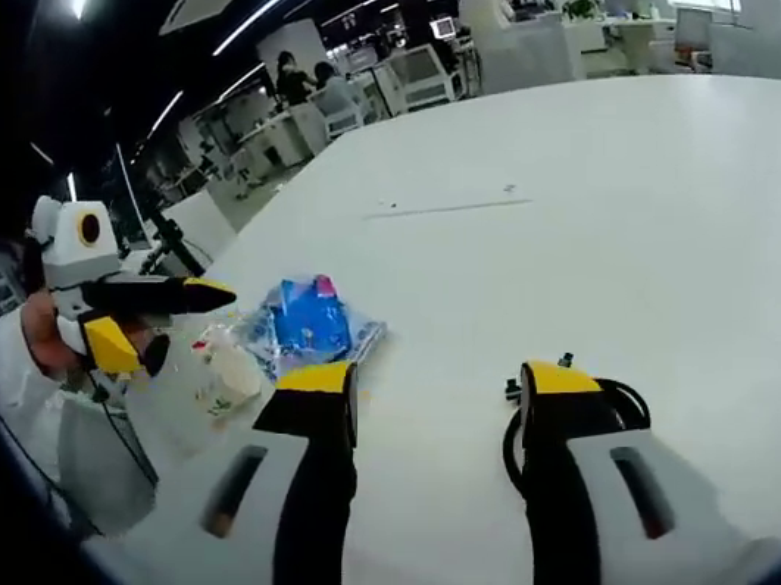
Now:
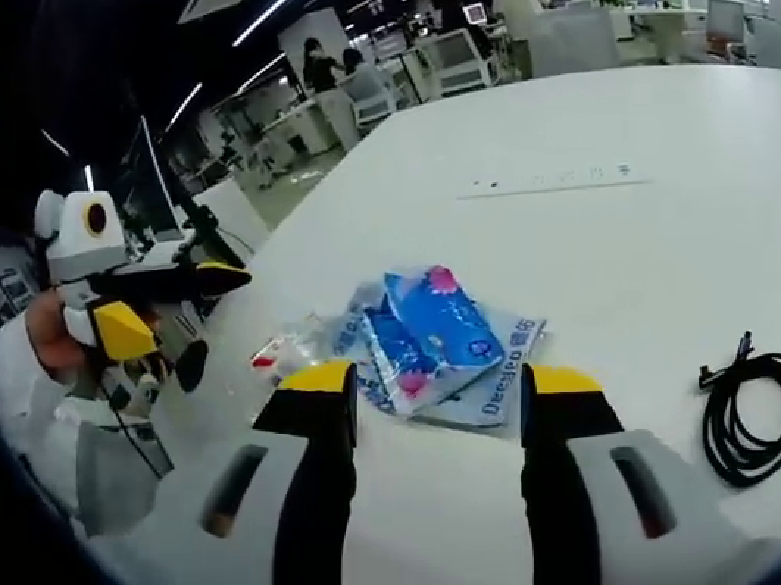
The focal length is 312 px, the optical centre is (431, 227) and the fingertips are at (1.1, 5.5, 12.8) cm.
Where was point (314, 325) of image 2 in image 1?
[237, 319]
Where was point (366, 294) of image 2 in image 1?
[274, 295]
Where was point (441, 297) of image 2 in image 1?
[323, 300]
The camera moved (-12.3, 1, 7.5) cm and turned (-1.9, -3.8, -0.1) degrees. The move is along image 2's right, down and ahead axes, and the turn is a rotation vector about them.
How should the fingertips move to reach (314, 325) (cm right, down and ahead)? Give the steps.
Same point in image 1: (237, 319)
Lens distortion: too large to triangulate
Depth by eye: about 31.7 cm
Right of the camera: about -13.1 cm
Down from the camera: about 11.0 cm
From the fingertips = (right, down, depth) - fingertips = (-13.1, 11.0, 31.7) - (1.1, 5.5, 12.8) = (-14.2, 5.5, 18.9) cm
Would closing now pinch that exact spot? no
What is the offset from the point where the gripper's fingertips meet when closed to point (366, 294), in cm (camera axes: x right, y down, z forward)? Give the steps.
Same point in image 1: (274, 295)
Lens distortion: too large to triangulate
Depth by eye: about 33.7 cm
Right of the camera: about -7.2 cm
Down from the camera: about 7.6 cm
From the fingertips = (right, down, depth) - fingertips = (-7.2, 7.6, 33.7) - (1.1, 5.5, 12.8) = (-8.3, 2.1, 20.9) cm
Would closing now pinch that exact spot? no
